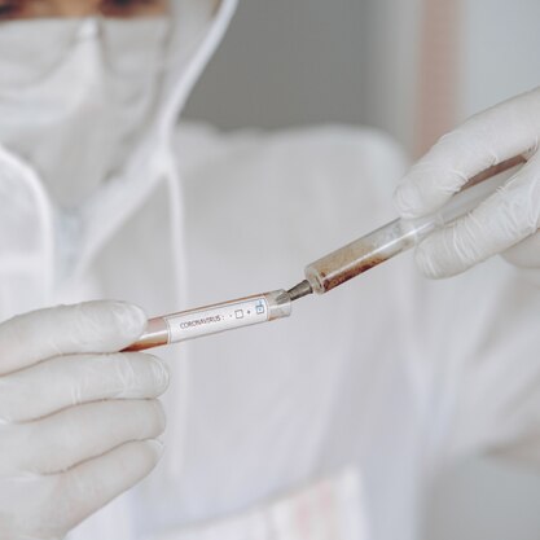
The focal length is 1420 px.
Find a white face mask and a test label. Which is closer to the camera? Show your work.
White face mask: pixel (47, 93), depth: about 74.0 cm
Test label: pixel (216, 319), depth: about 61.1 cm
Compare the depths: 61.1 < 74.0
Answer: test label
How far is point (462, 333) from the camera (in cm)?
86.1
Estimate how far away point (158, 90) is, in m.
0.814
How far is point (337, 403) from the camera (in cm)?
85.3
